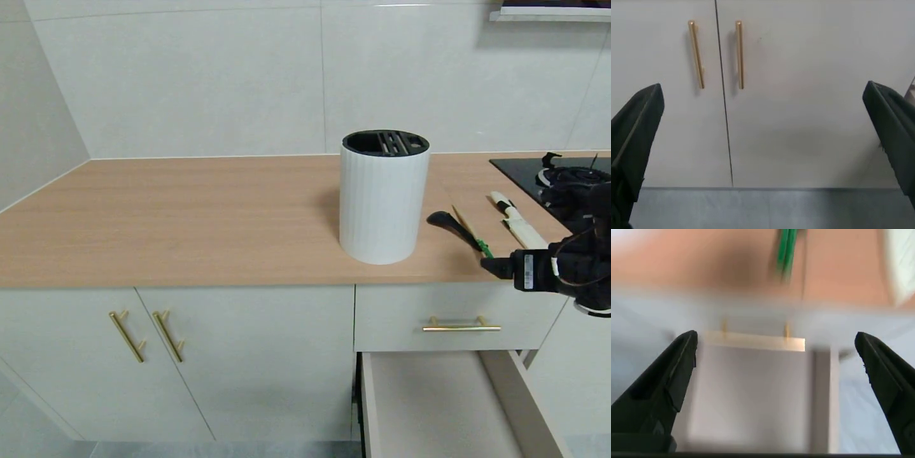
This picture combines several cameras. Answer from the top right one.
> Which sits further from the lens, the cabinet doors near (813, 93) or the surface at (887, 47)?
the cabinet doors near (813, 93)
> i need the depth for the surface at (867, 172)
0.874 m
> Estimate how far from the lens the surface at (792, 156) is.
0.791 m
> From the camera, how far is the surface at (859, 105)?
0.649 m
